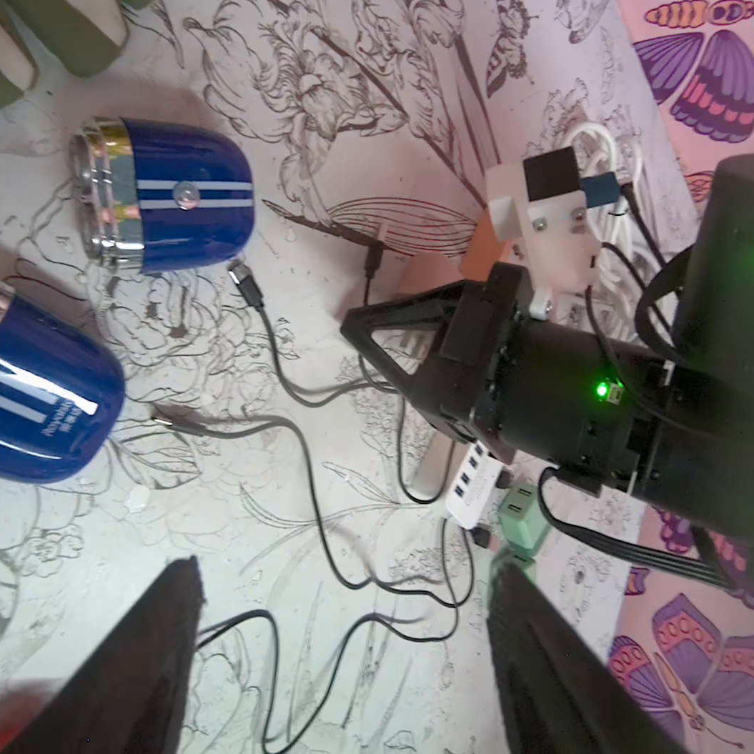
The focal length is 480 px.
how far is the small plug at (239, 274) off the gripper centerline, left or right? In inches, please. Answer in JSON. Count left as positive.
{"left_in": 2.2}
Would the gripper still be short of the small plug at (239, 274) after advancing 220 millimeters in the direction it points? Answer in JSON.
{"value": false}
